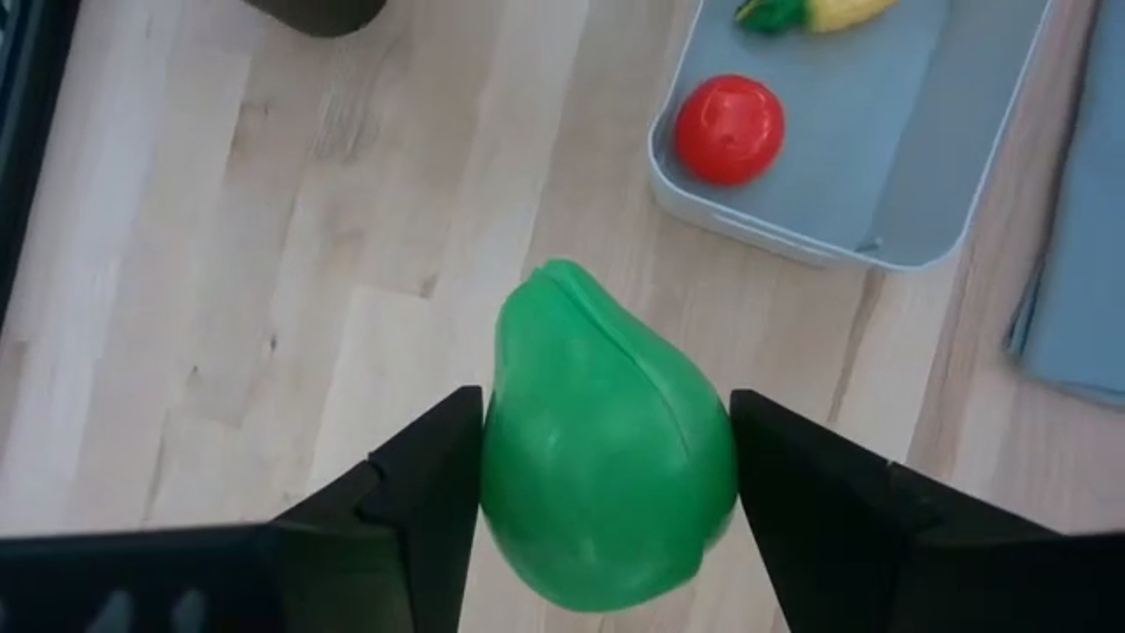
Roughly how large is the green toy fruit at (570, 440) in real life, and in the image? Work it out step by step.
True size: about 4.6 cm
Opposite edges: (495, 376), (703, 552)
Size in the image = sqrt((703 - 495)^2 + (552 - 376)^2) = 272 px
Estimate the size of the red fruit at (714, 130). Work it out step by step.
True size: about 5.2 cm
Opposite edges: (675, 130), (783, 130)
Size in the image = 783 - 675 = 108 px
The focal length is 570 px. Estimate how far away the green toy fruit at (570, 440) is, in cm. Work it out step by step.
Distance from the camera = focal length * true size / size in the image = 570 * 4.6 / 272 = 9.6 cm
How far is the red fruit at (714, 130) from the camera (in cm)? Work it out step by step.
Distance from the camera = focal length * true size / size in the image = 570 * 5.2 / 108 = 27.4 cm
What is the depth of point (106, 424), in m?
0.336
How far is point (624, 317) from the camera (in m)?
0.105
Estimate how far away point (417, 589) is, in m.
0.066
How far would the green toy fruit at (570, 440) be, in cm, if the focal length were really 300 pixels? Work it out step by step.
Distance from the camera = focal length * true size / size in the image = 300 * 4.6 / 272 = 5.1 cm
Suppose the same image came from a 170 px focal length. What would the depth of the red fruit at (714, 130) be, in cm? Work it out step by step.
Distance from the camera = focal length * true size / size in the image = 170 * 5.2 / 108 = 8.2 cm
